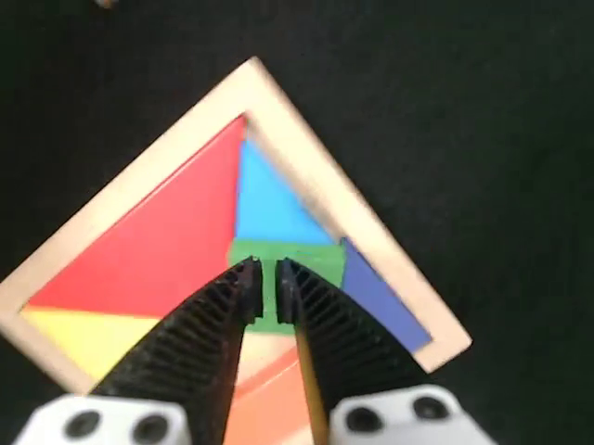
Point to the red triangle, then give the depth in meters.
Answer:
(159, 233), 0.138 meters

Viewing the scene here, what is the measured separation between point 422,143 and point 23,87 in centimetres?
12.4

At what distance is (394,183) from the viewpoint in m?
0.140

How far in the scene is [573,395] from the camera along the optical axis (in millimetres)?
168

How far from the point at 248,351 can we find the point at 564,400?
12.8cm

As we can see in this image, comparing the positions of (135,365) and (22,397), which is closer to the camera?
(135,365)

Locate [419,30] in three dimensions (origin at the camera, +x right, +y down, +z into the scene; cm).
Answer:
(3.8, -5.5, 12.6)

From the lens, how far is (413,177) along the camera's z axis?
0.457 ft

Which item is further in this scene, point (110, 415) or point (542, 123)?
point (542, 123)

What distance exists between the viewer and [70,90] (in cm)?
12.8

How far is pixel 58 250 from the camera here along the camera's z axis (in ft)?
0.455

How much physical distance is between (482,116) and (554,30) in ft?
0.104

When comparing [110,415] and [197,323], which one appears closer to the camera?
[110,415]

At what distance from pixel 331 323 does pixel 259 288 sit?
31 mm

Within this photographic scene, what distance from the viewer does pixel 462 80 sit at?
0.428ft

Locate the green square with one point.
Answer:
(311, 262)

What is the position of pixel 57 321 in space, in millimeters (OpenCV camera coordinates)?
(-82, 36, 147)

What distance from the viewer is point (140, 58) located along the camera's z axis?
0.414 ft

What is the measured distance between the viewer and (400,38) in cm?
12.6
